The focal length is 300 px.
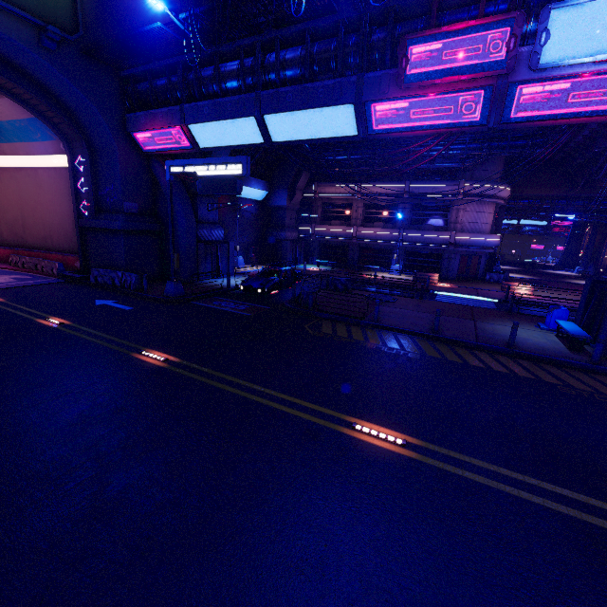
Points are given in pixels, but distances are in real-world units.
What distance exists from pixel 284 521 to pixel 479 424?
5.41 metres

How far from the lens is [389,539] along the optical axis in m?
4.54

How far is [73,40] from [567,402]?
25774 millimetres

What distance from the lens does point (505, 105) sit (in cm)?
1079

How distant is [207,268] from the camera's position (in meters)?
23.2

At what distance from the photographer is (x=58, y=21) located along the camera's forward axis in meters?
14.7

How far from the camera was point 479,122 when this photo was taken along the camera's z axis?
1151 cm

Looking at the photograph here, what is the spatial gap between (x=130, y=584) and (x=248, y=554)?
147 centimetres

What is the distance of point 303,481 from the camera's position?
18.0ft

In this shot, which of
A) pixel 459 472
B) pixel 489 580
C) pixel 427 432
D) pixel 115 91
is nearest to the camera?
pixel 489 580

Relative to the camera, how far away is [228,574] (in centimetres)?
396

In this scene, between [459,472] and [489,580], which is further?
[459,472]

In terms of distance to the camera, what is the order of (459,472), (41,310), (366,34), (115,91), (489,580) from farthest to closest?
(115,91), (41,310), (366,34), (459,472), (489,580)

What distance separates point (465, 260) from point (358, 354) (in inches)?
984

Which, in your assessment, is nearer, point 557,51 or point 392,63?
point 557,51

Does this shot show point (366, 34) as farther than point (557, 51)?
Yes

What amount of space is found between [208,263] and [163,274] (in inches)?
130

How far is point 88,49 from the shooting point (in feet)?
51.4

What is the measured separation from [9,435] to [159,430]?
2.88m

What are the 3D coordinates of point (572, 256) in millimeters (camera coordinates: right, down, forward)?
(46678, -8150, 52688)

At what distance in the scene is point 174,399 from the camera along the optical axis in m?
7.75

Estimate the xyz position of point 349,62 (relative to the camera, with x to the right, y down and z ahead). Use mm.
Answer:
(1892, -9929, 12484)

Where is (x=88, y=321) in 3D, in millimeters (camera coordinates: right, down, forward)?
(-9207, 793, 13008)
